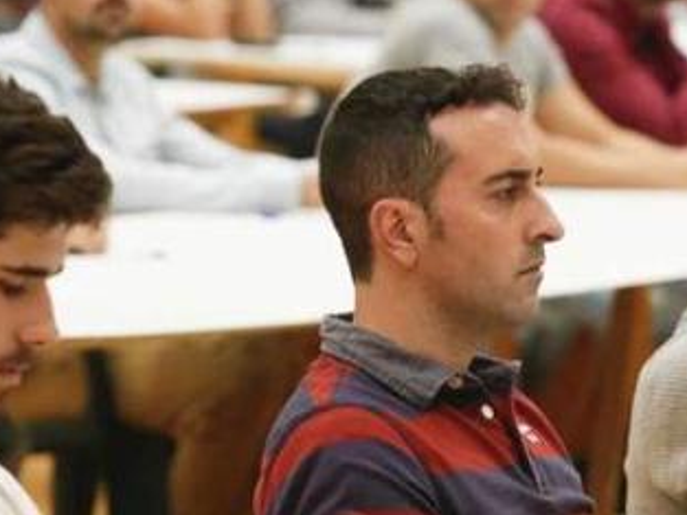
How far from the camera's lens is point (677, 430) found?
3.95m

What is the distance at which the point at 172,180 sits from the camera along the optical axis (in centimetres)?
662

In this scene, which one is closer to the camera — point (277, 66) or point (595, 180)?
point (595, 180)

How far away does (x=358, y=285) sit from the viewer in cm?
374

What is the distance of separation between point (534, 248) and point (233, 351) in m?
2.18

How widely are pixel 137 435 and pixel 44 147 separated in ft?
9.59

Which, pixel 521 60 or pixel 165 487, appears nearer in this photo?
pixel 165 487

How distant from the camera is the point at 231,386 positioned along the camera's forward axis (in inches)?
237

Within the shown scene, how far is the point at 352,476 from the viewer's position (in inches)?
136

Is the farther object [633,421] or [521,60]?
[521,60]

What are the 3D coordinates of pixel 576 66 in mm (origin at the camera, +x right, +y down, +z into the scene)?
(406, -333, 8216)

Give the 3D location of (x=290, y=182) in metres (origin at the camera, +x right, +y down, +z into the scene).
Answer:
(-0.07, -0.11, 6.64)

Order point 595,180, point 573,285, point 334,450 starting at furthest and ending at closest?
1. point 595,180
2. point 573,285
3. point 334,450

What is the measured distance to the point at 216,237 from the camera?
623cm

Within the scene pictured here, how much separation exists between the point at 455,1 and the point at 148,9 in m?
2.95

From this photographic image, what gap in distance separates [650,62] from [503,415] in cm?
468

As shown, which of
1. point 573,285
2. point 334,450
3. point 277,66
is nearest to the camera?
point 334,450

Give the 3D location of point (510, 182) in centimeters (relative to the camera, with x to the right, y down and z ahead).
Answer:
(13, -6, 377)

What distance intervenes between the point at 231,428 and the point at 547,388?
2.50ft

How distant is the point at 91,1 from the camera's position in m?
6.77

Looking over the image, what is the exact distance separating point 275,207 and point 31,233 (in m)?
3.60

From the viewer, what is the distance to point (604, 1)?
8324 mm

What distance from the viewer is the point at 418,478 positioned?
3.50 m
